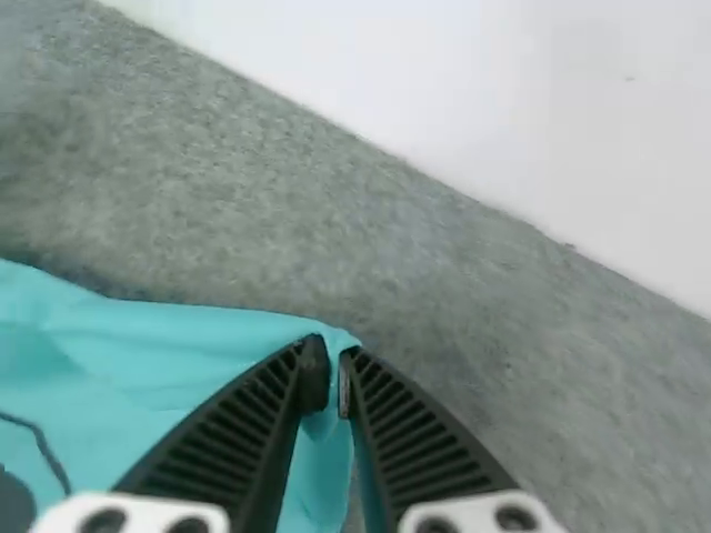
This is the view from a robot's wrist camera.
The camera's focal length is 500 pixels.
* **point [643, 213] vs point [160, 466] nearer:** point [160, 466]
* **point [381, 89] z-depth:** 0.314 m
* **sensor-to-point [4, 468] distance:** 0.210 m
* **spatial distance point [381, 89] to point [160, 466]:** 0.275 m
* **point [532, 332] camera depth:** 0.342 m
